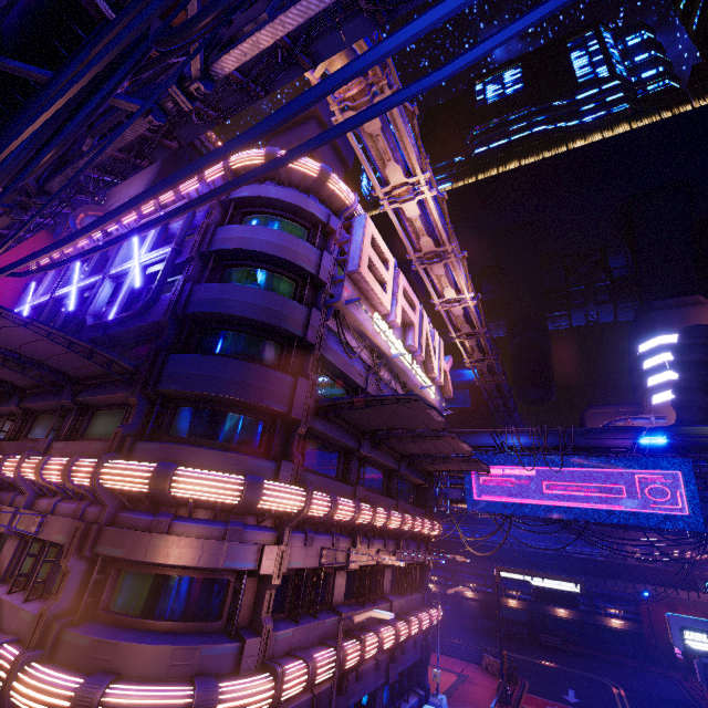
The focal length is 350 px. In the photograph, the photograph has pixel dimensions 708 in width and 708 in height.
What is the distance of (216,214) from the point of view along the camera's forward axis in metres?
15.5

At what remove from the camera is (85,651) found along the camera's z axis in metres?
8.49

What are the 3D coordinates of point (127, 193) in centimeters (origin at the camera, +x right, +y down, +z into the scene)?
(-2231, -1587, 3491)

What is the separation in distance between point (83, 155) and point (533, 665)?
4335 cm

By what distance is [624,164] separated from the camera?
6556cm

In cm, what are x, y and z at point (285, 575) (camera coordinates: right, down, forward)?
(-238, 774, 1236)

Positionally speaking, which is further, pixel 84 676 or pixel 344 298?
pixel 344 298

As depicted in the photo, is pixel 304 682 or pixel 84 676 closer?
pixel 84 676

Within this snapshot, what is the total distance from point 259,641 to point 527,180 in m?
87.3

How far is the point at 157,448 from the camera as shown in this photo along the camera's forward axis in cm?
1059

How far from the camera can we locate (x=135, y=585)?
967cm

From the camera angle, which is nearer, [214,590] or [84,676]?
[84,676]

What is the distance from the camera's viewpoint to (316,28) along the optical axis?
26.3 feet

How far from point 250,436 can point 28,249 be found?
2645 cm

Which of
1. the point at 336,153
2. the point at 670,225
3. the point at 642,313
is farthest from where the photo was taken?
the point at 670,225

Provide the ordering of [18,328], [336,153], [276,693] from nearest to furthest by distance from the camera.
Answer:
1. [276,693]
2. [18,328]
3. [336,153]

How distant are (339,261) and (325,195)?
11.2 feet

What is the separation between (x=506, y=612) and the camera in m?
42.4

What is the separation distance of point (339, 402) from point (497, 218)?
77.3 metres

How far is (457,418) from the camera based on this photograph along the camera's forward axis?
6675 cm

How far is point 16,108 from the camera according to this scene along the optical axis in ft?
19.7

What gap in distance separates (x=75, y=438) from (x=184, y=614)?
8.43 metres

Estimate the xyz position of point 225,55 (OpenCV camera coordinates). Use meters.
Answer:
(-1.76, -4.07, 4.84)
